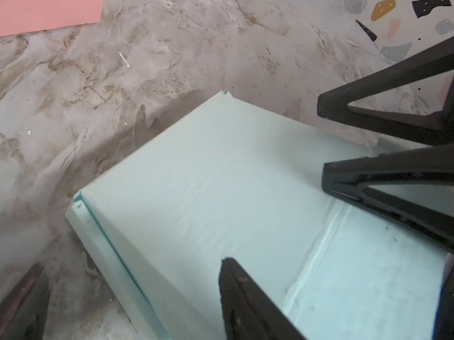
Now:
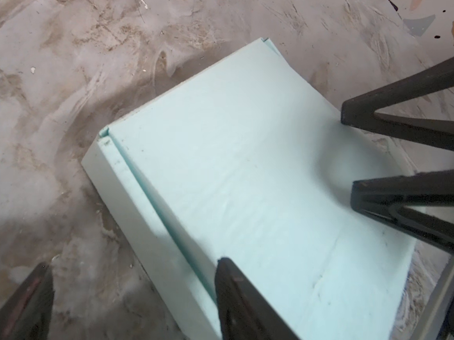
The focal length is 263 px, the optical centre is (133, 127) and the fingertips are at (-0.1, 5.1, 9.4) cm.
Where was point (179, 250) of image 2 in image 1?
[139, 291]
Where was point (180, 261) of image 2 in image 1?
[142, 300]
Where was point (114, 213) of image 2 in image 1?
[93, 257]
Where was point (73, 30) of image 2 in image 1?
[63, 94]
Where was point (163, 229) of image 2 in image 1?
[125, 274]
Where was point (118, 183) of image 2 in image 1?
[89, 238]
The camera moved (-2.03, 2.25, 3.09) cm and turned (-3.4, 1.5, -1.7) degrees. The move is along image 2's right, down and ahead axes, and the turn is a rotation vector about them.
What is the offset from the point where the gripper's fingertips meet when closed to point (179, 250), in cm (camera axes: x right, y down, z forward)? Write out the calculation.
Same point in image 1: (139, 291)
Lens distortion: small
Corrected for the turn = (139, 291) rotated by (3.4, -1.5, 1.7) degrees = (128, 270)
Parallax in x = 128 − 179 = -51 px
Pixels from centre = 128 − 133 = -5 px
Depth = (focal length × move right − pixels from centre × move ahead) / parallax = (263 × (-2.03) − (-5) × 3.09) / (-51) = (-533.89 − (-15.45)) / (-51) = -518.44 / (-51) = 10.2 cm
Right of the camera ≈ 1.8 cm
Down from the camera ≈ 4.4 cm
Offset = (right, down, depth) − fingertips = (1.8, 4.4, 10.2) − (-0.1, 5.1, 9.4) = (1.9, -0.7, 0.8) cm
Between the fingers? maybe
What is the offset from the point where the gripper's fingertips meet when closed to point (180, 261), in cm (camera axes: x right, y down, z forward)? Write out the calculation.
Same point in image 1: (142, 300)
Lens distortion: small
Corrected for the turn = (142, 300) rotated by (3.4, -1.5, 1.7) degrees = (130, 278)
Parallax in x = 130 − 180 = -50 px
Pixels from centre = 130 − 133 = -3 px
Depth = (focal length × move right − pixels from centre × move ahead) / parallax = (263 × (-2.03) − (-3) × 3.09) / (-50) = (-533.89 − (-9.27)) / (-50) = -524.62 / (-50) = 10.5 cm
Right of the camera ≈ 1.9 cm
Down from the camera ≈ 5.0 cm
Offset = (right, down, depth) − fingertips = (1.9, 5.0, 10.5) − (-0.1, 5.1, 9.4) = (2.0, -0.1, 1.1) cm
Between the fingers? maybe
